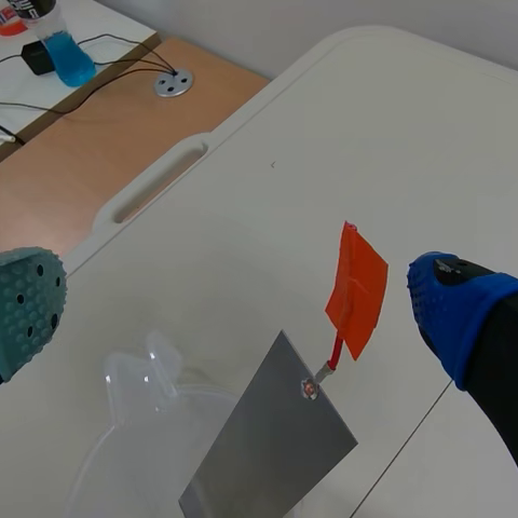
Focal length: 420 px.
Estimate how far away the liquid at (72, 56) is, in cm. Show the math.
Real size ≈ 5.6 cm
Endpoints: (55, 65), (83, 52)
Size in the image = √((83 - 55)² + (65 - 52)²) = 31 px
Depth = focal length · real size / size in the image = 420 · 5.6 / 31 = 75.9 cm
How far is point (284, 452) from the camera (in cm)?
15.0
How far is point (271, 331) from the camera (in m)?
0.286
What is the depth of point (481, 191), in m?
0.315
